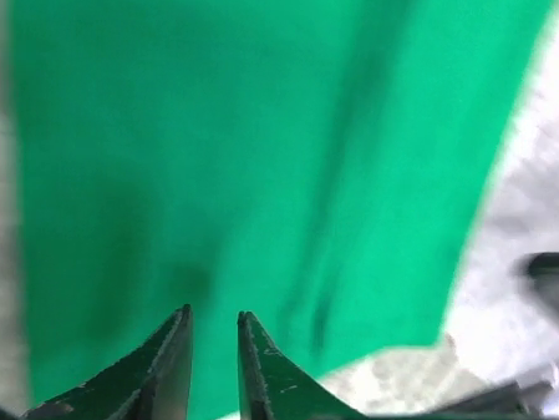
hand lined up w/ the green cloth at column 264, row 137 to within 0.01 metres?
Nope.
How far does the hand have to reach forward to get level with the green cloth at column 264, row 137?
0.057 metres.
